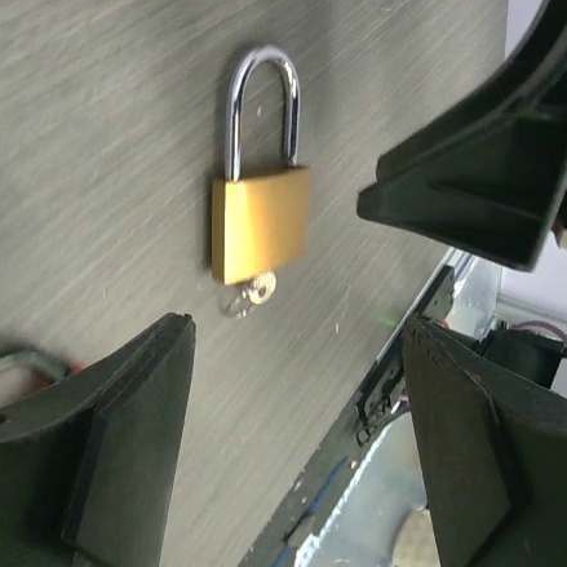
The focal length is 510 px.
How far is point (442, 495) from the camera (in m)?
0.106
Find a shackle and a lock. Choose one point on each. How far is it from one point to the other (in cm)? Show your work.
Shackle: pixel (266, 53), depth ≈ 23.8 cm
Lock: pixel (258, 211), depth ≈ 24.9 cm
Offset in the image plane ≈ 7.3 cm
Depth offset = 24.9 - 23.8 = 1.1 cm
Distance = √(offset in the image plane² + depth offset²) = √(7.3² + 1.1²) = 7.4 cm
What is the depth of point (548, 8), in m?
0.206
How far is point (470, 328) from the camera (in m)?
0.741
